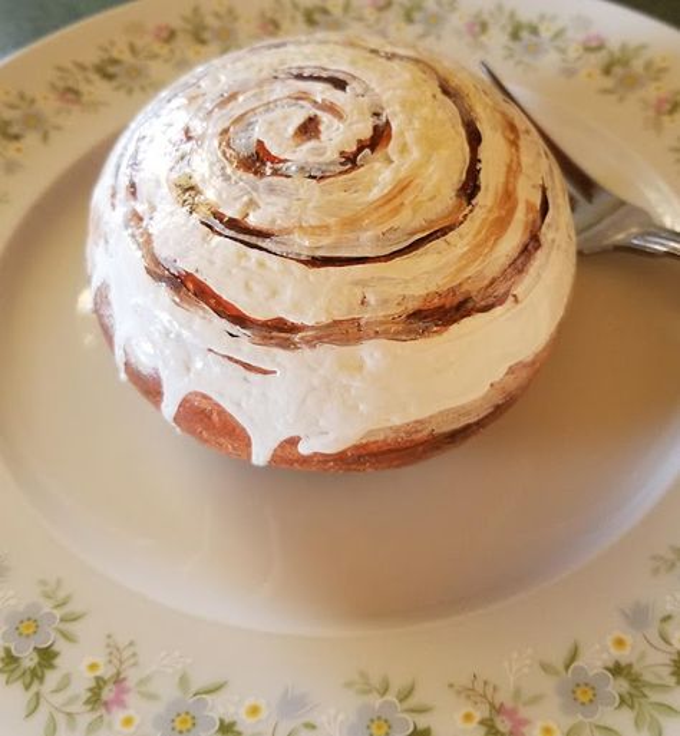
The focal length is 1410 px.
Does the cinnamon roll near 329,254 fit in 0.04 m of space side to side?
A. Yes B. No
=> B
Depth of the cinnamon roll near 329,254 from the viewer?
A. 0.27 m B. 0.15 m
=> A
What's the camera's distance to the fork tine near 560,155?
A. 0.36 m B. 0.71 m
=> A
